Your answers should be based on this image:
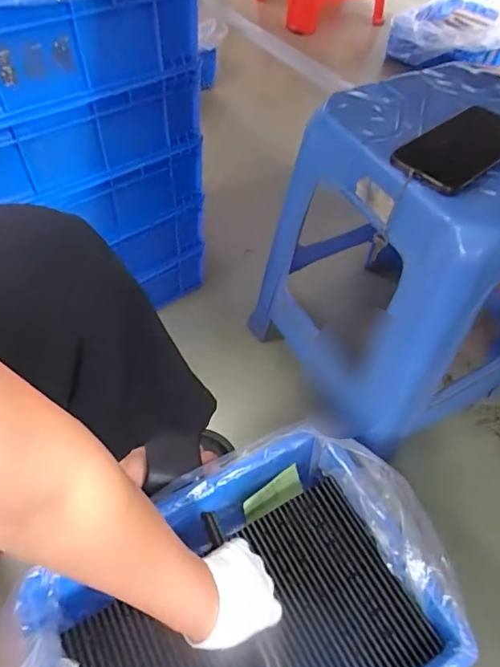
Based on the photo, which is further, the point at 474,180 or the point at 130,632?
the point at 130,632

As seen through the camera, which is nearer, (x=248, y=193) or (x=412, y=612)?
(x=412, y=612)

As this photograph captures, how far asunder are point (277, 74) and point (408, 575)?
1224 millimetres

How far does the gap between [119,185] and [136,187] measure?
0.083ft

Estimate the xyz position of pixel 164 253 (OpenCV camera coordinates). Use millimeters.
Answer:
(-142, -133, 765)

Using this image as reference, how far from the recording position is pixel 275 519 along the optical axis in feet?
1.928

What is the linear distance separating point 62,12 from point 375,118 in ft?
1.097

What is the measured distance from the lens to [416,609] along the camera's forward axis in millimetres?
530

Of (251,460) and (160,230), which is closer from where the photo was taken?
(251,460)

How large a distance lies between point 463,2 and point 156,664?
1.741 meters

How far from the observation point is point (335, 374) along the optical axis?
0.681m

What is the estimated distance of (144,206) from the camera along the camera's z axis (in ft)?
2.227

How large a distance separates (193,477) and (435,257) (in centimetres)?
38.7

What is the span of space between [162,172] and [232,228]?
24.97 inches

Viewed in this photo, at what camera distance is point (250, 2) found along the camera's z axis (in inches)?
68.80

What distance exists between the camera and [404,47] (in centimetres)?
127.7

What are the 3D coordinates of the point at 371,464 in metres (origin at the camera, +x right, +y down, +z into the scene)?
(0.157, 0.168, 0.585)

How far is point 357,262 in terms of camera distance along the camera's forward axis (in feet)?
3.001

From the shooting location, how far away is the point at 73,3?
18.15 inches

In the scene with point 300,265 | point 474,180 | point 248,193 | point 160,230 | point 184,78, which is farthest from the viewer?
point 248,193

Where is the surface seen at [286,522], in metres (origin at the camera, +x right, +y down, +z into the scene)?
(0.048, 0.242, 0.586)

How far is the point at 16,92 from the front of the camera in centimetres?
48.9

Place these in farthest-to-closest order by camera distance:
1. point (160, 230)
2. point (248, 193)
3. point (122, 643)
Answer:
point (248, 193)
point (160, 230)
point (122, 643)
